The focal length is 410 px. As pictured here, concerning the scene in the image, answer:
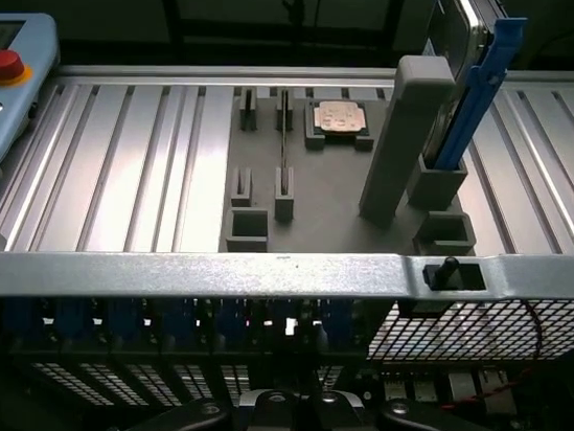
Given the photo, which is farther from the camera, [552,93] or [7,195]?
[552,93]

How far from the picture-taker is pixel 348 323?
15.7cm

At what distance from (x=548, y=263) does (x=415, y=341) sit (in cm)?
8.3

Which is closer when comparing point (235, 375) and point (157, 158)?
point (235, 375)

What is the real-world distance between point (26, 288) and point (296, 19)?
1323mm

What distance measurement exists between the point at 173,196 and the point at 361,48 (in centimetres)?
117.6

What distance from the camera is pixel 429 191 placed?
0.358 meters

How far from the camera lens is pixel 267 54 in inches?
54.14

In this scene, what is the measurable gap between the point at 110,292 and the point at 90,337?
0.045m

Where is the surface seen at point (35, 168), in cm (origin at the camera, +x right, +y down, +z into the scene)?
(-24.3, -4.5, 38.7)

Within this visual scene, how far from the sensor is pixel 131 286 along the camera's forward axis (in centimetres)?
13.0

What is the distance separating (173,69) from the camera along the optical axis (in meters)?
0.485

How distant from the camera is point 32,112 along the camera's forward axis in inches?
16.82

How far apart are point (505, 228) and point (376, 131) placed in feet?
0.492

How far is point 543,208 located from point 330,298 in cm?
33.1

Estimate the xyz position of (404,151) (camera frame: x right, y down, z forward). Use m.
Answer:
(0.082, -0.045, 0.296)

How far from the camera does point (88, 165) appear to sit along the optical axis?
39.2 centimetres

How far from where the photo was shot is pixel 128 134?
0.422 meters

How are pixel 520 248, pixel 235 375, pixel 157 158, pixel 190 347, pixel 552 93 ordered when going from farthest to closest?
pixel 552 93, pixel 157 158, pixel 520 248, pixel 235 375, pixel 190 347

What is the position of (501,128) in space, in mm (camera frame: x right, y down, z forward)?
(227, -92, 446)

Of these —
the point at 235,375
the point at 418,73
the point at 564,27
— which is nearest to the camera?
the point at 235,375

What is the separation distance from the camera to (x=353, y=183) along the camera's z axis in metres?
0.383
